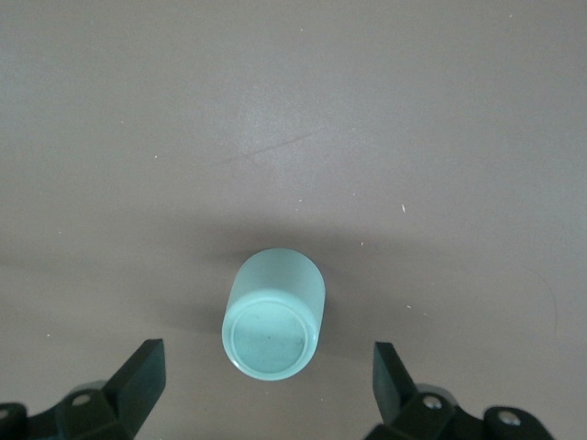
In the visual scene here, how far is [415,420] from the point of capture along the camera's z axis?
97mm

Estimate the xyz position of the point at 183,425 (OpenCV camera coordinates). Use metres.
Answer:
(-0.095, 0.173, 0.298)

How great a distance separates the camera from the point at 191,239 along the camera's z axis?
0.280 meters

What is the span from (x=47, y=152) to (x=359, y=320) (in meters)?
0.280

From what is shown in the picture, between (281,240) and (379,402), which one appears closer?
(379,402)

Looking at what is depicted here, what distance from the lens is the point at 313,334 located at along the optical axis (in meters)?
0.204

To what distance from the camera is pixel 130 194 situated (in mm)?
278

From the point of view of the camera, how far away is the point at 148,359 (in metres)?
0.133

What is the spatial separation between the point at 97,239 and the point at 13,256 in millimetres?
72

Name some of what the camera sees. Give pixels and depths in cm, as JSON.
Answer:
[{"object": "sage-green cup", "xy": [273, 316], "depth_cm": 20.2}]

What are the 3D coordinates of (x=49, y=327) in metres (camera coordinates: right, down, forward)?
(-0.204, 0.088, 0.291)

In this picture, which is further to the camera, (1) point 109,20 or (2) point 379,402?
(1) point 109,20

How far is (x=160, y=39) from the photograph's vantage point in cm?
26.4

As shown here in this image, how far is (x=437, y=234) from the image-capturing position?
27.6 centimetres

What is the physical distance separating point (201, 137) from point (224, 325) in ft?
0.475

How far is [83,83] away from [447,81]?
0.276 metres

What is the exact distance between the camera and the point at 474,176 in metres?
0.270
